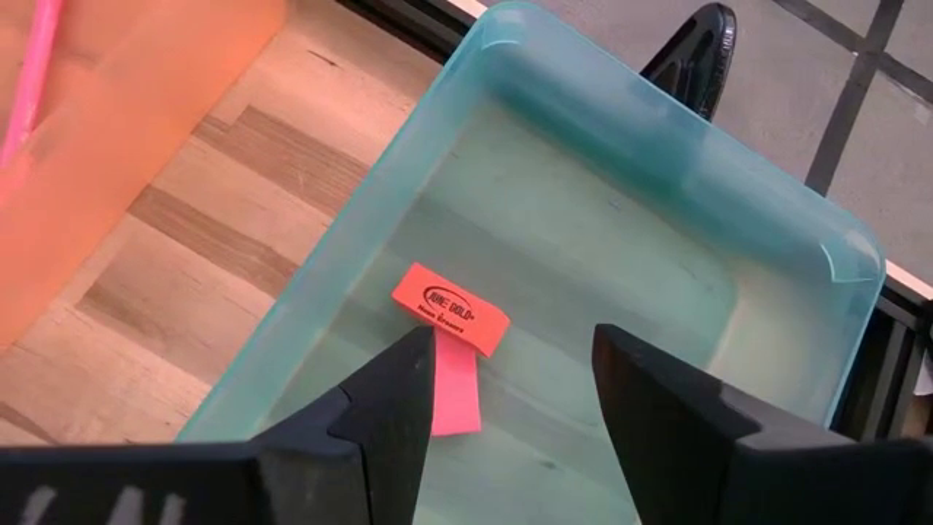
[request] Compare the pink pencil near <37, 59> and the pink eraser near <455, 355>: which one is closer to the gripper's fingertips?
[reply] The pink eraser.
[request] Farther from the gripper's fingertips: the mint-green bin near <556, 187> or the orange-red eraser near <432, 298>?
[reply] The mint-green bin.
